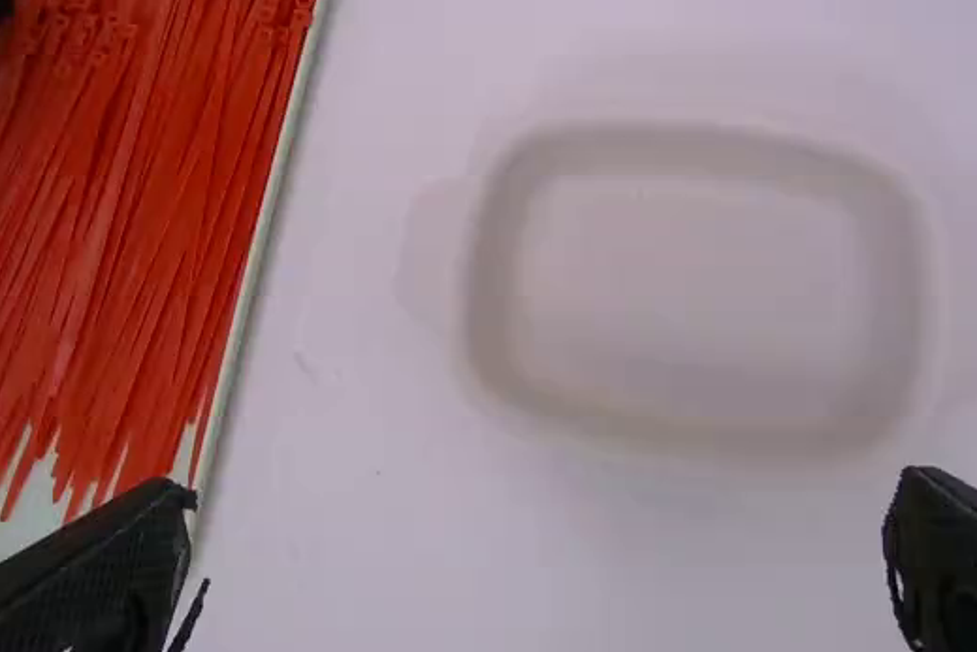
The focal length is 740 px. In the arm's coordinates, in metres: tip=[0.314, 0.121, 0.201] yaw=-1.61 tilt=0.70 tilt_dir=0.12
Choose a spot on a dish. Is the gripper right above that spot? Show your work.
Dish: at (693, 283)
Going straight down, the gripper lands at: (614, 450)
Error right in the picture ≈ 0.037 m
Error up in the picture ≈ 0.072 m
Picture right, in the arm's axes = (cos(yaw), sin(yaw)) = (cos(-1.61), sin(-1.61)) = (-0.039, -0.999)
Picture up, in the arm's axes = (-sin(yaw), cos(yaw)) = (0.999, -0.039)
Move = error right × picture right + error up × picture up = 0.037 × (-0.039, -0.999) + 0.072 × (0.999, -0.039) = (0.070, -0.040) m
Target = tip + move = (0.314, 0.121) + (0.070, -0.040) = (0.384, 0.081) m
Length of the move = √(0.070² + (-0.040)²) = 0.081 m
Lined up (within 0.02 m)? 0.081 ≥ 0.02, so no
